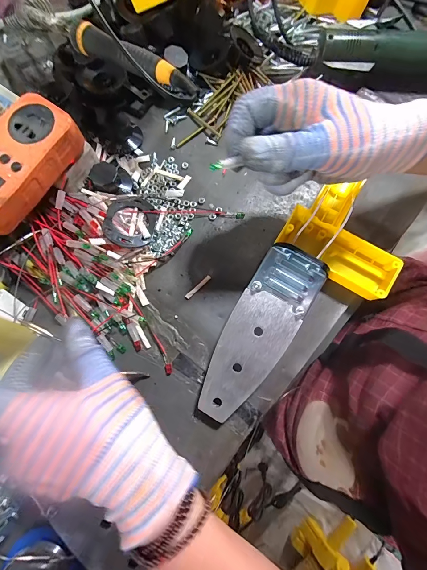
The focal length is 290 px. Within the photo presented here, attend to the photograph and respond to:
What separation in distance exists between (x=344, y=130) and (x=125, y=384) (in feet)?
0.720

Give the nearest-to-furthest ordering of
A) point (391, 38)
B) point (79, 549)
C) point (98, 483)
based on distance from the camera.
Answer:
point (98, 483)
point (79, 549)
point (391, 38)

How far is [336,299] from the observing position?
293 millimetres

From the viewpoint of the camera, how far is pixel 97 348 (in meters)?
0.202

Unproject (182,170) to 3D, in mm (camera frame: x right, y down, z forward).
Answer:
(-35, -130, 324)

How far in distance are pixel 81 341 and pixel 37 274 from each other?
0.413 feet

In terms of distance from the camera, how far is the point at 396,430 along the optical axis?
24.8 cm

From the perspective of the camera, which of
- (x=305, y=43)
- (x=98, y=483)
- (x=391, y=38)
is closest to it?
(x=98, y=483)

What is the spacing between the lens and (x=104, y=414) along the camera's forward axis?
171 millimetres

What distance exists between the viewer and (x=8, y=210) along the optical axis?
25.3 centimetres

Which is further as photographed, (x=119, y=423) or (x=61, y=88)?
(x=61, y=88)

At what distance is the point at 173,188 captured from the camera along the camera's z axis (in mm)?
317

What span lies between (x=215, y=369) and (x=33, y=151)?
0.253 metres

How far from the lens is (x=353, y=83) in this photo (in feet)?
1.142

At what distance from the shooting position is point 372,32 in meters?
0.322

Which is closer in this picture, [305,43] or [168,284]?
[168,284]

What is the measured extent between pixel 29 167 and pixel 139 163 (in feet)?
0.373

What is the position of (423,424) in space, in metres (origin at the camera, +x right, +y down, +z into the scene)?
(0.164, 0.110, 0.224)

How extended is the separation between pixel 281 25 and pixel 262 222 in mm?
251

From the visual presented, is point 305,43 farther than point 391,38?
Yes

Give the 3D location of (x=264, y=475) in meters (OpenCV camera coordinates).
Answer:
(0.162, 0.606, 0.910)

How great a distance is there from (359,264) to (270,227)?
3.86 inches

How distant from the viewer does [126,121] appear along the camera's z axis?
0.317 m
